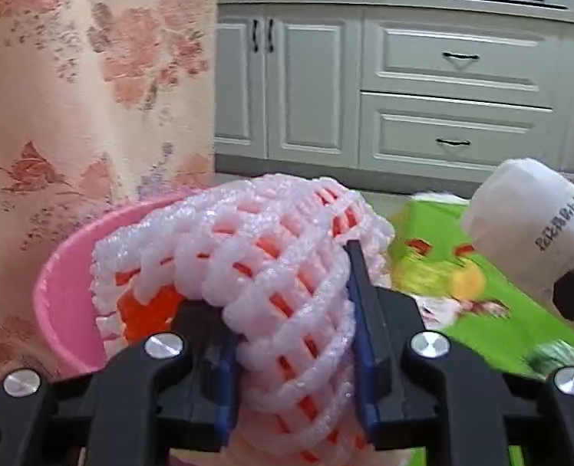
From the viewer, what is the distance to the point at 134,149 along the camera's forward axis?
500 millimetres

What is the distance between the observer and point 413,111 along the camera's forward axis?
65.80 inches

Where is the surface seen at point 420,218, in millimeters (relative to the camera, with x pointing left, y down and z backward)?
(-146, -13, -510)

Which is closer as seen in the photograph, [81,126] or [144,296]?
[144,296]

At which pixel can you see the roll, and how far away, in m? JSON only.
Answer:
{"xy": [552, 228], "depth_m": 0.148}

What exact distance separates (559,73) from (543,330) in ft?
4.814

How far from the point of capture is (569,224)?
145 mm

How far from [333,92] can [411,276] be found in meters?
1.433

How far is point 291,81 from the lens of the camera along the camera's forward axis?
5.790 ft

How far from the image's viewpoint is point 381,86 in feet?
5.462

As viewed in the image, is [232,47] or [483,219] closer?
[483,219]

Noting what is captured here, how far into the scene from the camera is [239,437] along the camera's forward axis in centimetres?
9.9

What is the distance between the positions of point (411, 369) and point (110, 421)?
51 mm

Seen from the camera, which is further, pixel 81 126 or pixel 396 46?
pixel 396 46

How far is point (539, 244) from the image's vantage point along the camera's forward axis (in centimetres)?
15.1

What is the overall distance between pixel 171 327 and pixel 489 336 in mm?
317

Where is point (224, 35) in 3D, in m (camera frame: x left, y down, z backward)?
(0.254, -0.776, -1.752)

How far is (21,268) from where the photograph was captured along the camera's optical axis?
37.3 cm

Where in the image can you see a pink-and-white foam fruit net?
(270, 264)

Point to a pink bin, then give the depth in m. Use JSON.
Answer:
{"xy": [63, 311], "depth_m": 0.312}
